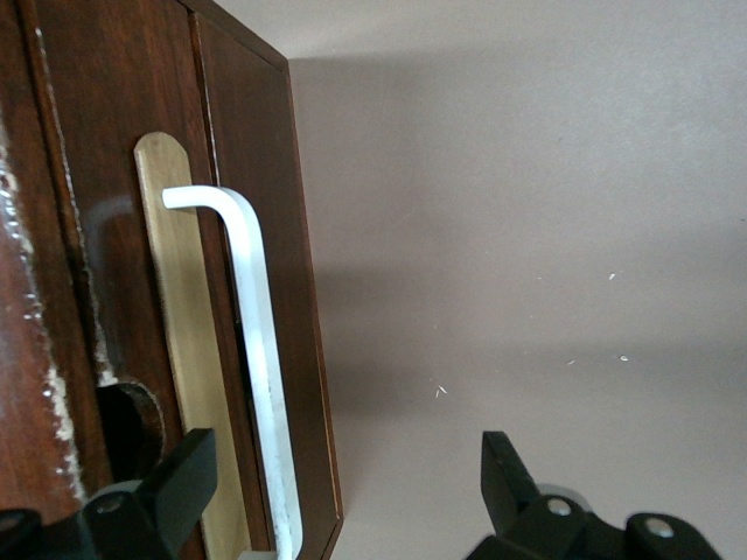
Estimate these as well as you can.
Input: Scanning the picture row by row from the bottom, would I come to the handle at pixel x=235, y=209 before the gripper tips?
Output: no
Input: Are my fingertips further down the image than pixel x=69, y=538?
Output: no
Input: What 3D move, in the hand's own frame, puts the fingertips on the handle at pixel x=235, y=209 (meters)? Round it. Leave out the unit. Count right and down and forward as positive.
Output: (-0.04, -0.09, 0.01)
